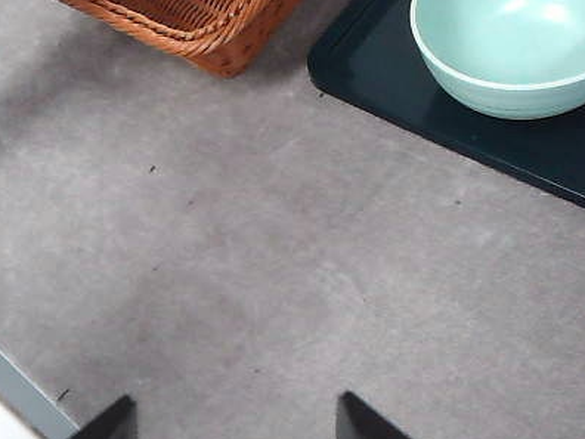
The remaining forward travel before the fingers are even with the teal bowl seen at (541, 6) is 31 centimetres.
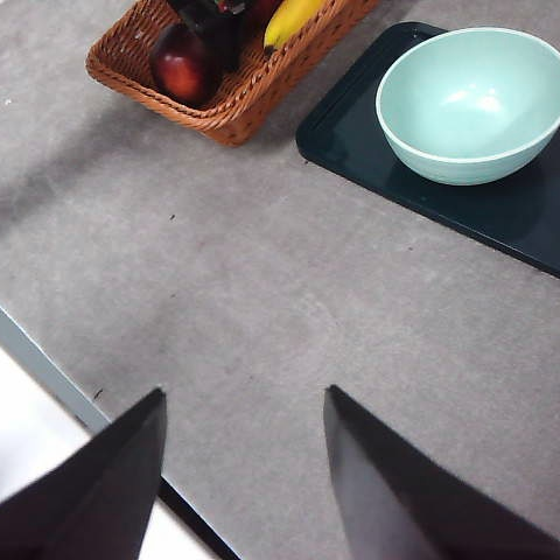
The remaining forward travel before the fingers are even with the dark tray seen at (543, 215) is 24 centimetres.
